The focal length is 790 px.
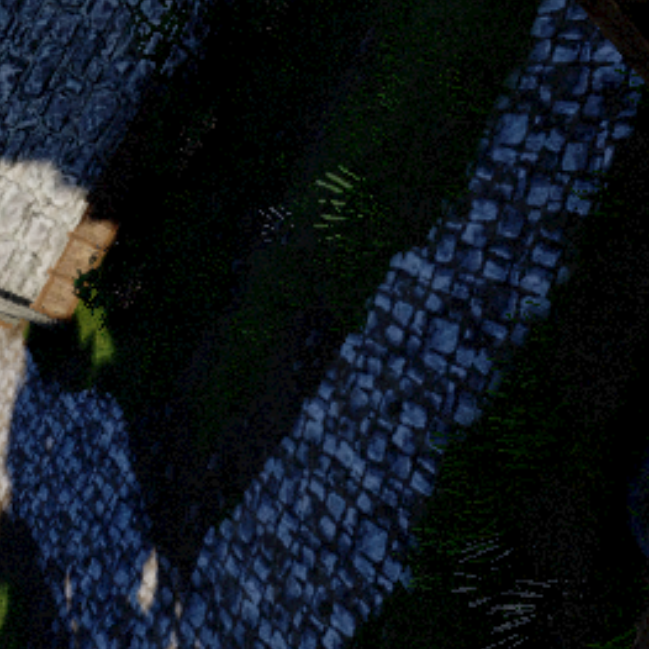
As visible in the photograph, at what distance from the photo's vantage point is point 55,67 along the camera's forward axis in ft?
55.2

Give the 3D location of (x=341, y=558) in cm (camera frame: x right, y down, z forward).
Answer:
(13, 300, 1153)

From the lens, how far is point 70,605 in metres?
15.7

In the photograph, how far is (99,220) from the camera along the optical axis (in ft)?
61.6

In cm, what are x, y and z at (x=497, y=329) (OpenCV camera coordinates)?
(203, -4, 1025)

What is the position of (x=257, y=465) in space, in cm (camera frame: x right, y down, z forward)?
(-114, 211, 1314)

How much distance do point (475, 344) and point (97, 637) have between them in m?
9.10

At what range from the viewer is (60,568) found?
16.2 metres

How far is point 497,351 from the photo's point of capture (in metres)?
10.2

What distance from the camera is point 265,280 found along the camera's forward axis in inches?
559

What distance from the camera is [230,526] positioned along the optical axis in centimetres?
1337

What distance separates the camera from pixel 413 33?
41.7 feet

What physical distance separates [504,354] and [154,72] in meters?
12.3

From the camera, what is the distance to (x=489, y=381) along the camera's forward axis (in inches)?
403

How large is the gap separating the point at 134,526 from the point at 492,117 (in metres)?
9.78

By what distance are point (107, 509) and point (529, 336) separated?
31.4 ft

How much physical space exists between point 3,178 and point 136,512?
7.87 metres
